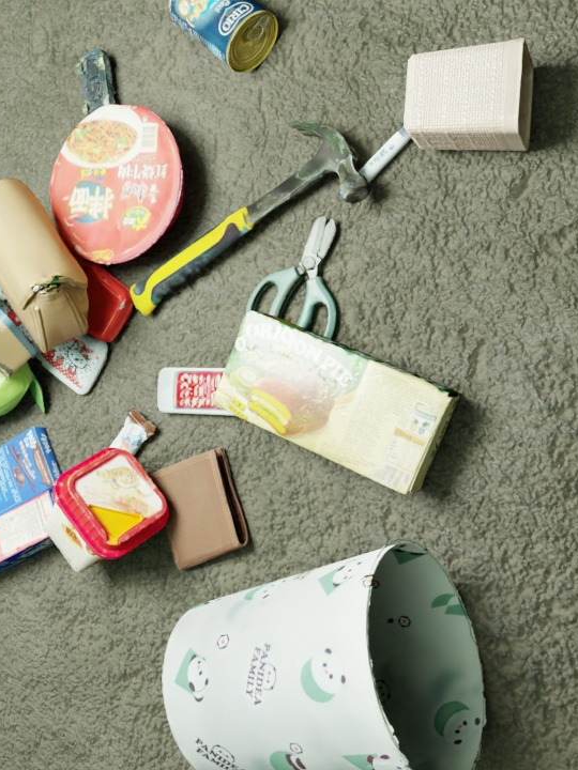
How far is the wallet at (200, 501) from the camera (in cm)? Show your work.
Endpoints: (186, 459), (215, 559)
Actual span: about 12.2 cm
Apparent span = sqrt((215 - 186)^2 + (559 - 459)^2) = 104 px
Focal length: about 980 px
Depth = focal length * actual span / apparent span = 980 * 12.2 / 104 = 115.0 cm
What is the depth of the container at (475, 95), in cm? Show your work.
Endpoints: (405, 95), (532, 95)
Actual span: about 12.5 cm
Apparent span = 532 - 405 = 127 px
Depth = focal length * actual span / apparent span = 980 * 12.5 / 127 = 96.5 cm
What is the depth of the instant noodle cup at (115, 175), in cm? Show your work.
Endpoints: (113, 103), (113, 265)
Actual span: about 19.8 cm
Apparent span = 265 - 103 = 162 px
Depth = focal length * actual span / apparent span = 980 * 19.8 / 162 = 119.8 cm
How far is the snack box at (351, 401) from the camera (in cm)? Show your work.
Endpoints: (228, 359), (438, 446)
Actual span: about 24.1 cm
Apparent span = sqrt((438 - 228)^2 + (446 - 359)^2) = 227 px
Depth = focal length * actual span / apparent span = 980 * 24.1 / 227 = 104.0 cm
